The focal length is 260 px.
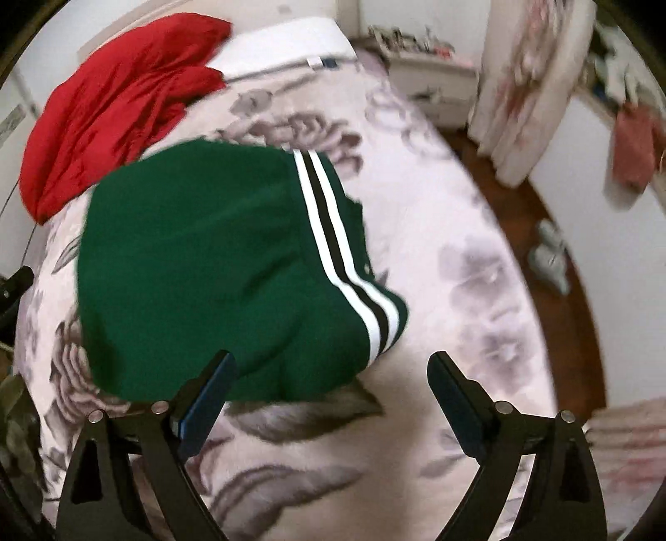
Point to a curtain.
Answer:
[515, 83]

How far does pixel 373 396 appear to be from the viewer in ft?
0.79

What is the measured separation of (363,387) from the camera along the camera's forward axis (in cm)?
24.4

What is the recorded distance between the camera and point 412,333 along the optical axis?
25.5 centimetres

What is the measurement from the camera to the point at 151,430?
5.8cm

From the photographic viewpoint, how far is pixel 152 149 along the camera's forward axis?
1.320 feet

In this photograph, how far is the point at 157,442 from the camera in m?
0.05
